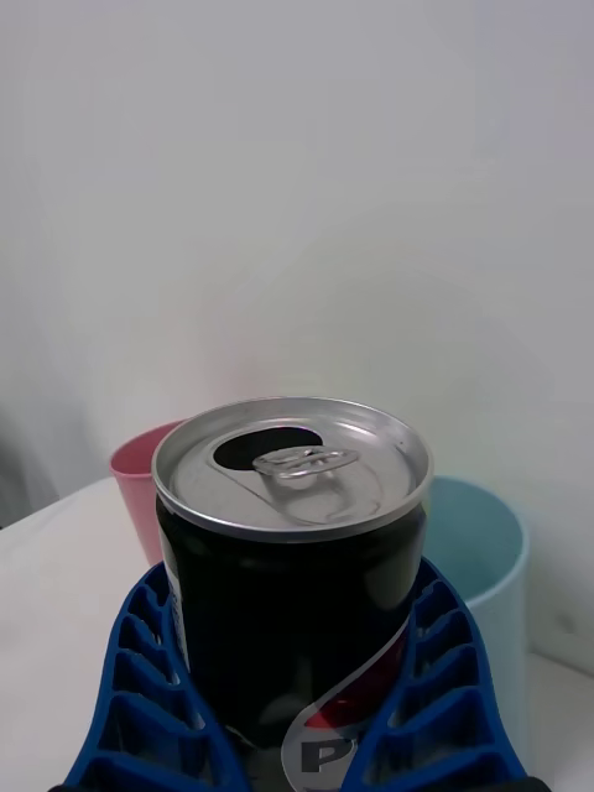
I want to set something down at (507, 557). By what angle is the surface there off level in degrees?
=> 87
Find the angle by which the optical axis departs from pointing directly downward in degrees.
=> 72
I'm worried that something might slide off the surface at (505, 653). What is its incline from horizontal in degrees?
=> 89
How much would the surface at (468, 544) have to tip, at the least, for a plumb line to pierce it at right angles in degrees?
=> 88
